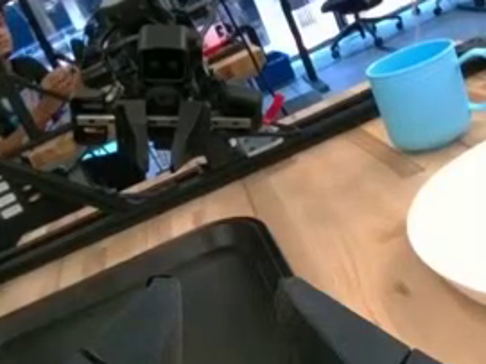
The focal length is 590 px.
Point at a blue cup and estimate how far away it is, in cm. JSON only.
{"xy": [425, 104], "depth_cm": 56.3}
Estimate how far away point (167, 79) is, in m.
0.562
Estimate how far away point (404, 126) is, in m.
0.586
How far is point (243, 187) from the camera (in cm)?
73.5
